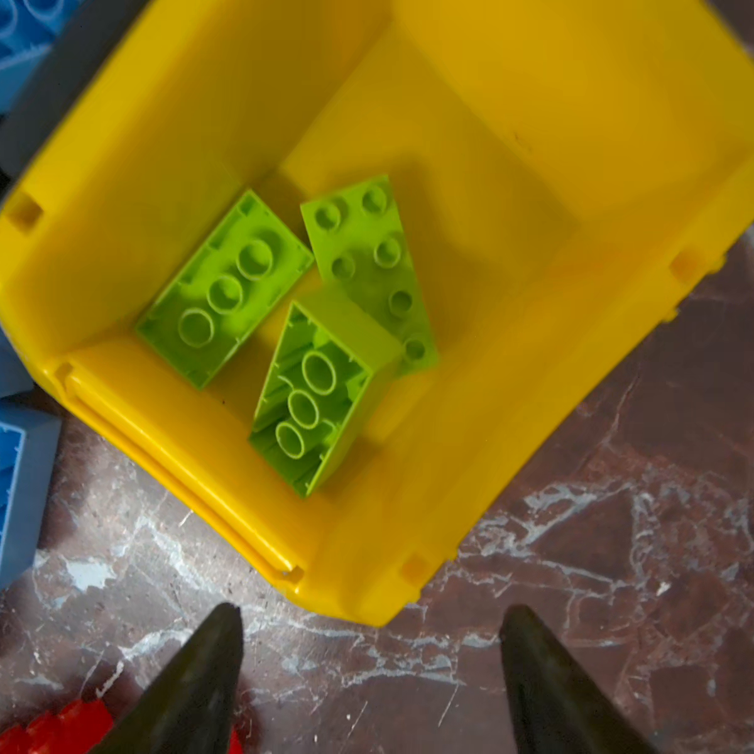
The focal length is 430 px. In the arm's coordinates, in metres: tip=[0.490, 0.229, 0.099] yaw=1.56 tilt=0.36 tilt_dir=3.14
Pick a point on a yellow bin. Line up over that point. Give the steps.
Yellow bin: at (628, 130)
Where the gripper would land: (370, 596)
Gap right in the image ≈ 0.066 m
Gap up in the image ≈ 0.109 m
Image right, in the arm's axes = (cos(yaw), sin(yaw)) = (cos(1.56), sin(1.56)) = (0.011, 1.000)
Image up, in the arm's axes = (-sin(yaw), cos(yaw)) = (-1.000, 0.011)
Move = gap right × image right + gap up × image up = 0.066 × (0.011, 1.000) + 0.109 × (-1.000, 0.011) = (-0.108, 0.067) m
New position = tip + move = (0.490, 0.229) + (-0.108, 0.067) = (0.382, 0.296) m
Length of the move = √((-0.108)² + 0.067²) = 0.127 m
Lined up to begin with (within 0.02 m)? 0.127 ≥ 0.02, so no
